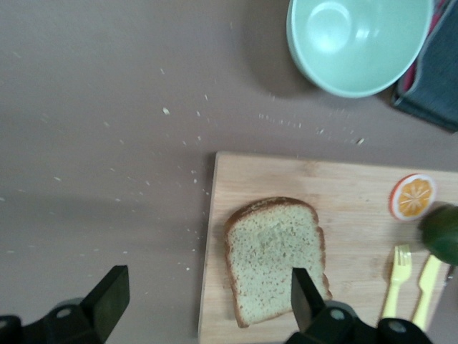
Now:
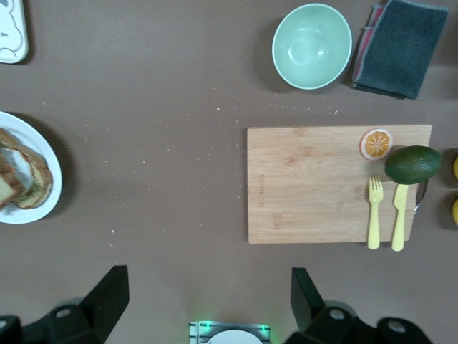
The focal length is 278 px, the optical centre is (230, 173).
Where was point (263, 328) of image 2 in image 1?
out of view
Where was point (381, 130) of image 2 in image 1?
[424, 177]
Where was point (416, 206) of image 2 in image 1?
[445, 285]
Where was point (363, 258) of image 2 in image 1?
out of view
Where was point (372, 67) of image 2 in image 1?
[433, 75]
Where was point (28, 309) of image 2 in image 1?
out of view
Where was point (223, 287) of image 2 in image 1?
out of view
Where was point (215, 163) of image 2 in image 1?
[150, 209]
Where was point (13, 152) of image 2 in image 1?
out of view
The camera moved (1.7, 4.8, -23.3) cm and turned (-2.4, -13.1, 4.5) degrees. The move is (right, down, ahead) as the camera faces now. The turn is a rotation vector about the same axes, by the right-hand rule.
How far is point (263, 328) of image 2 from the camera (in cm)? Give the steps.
Match in image 1: out of view, so can't triangulate
Depth by eye ≈ 65.9 cm
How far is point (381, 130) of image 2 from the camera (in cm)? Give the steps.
Match in image 1: (424, 177)
Lens distortion: small
Without the rotation = (424, 177) rotated by (2.4, 13.1, -4.5) degrees = (538, 143)
Disparity in x = 538 − 381 = 157 px
Pixels from centre = 538 − 230 = 308 px
Depth = (focal length × move right − pixels from centre × move ahead) / disparity = (278 × 1.7 − 308 × (-23.3)) / 157 = (472.6 − (-7176.4)) / 157 = 7649 / 157 = 48.7 cm
